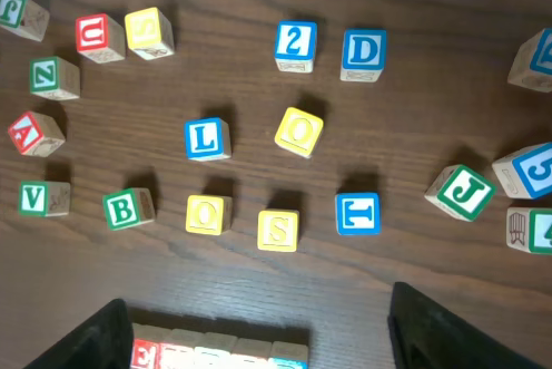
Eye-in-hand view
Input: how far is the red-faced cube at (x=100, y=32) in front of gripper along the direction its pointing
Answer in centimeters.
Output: approximately 26.3 centimeters
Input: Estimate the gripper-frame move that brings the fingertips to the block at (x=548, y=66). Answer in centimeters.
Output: right by 20.2 centimeters, up by 4.6 centimeters and forward by 18.5 centimeters
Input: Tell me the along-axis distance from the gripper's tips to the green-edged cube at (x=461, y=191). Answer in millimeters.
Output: approximately 159 millimeters
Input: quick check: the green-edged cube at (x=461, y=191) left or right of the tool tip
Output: right
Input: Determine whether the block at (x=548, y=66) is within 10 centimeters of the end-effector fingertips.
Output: nope
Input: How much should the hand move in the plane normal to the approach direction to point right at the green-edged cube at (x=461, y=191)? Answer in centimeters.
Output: right by 14.9 centimeters and down by 3.5 centimeters
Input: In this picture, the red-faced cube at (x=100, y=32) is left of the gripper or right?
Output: left
